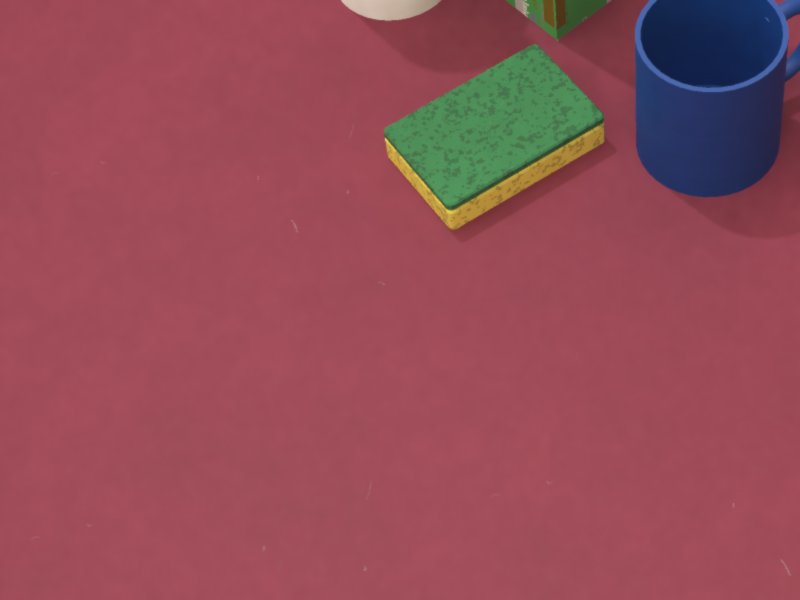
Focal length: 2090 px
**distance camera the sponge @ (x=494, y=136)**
It's 118.9 centimeters away.

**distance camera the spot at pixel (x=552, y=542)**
It's 106.9 centimeters away.

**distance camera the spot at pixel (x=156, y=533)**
It's 109.5 centimeters away.

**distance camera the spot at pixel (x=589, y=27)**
It's 126.0 centimeters away.

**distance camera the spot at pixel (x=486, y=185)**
It's 117.1 centimeters away.

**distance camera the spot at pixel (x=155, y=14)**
It's 130.1 centimeters away.

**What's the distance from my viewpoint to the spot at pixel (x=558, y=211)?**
That's 118.6 centimeters.

